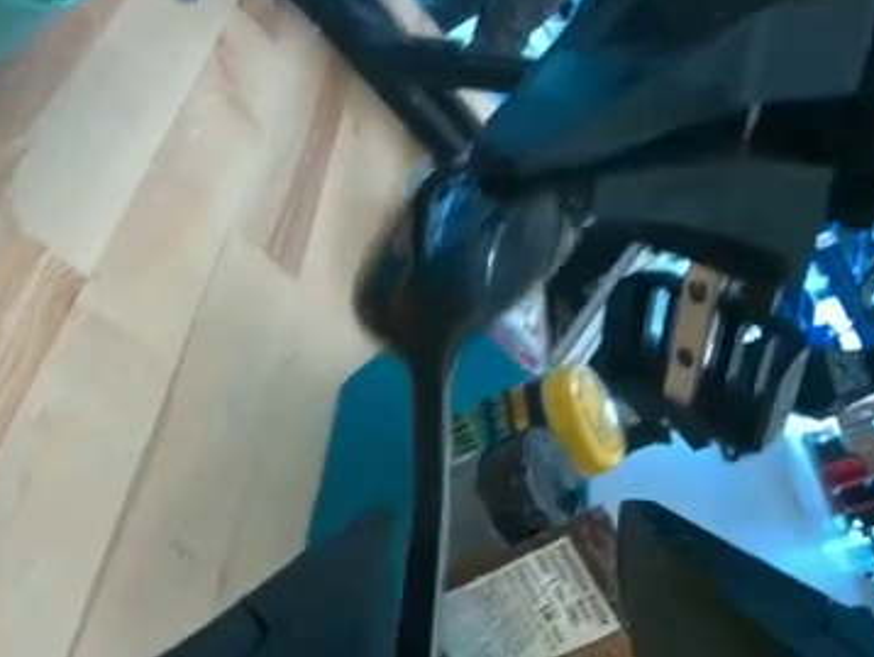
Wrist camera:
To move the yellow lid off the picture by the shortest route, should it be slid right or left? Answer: right
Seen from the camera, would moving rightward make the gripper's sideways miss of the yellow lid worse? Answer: no
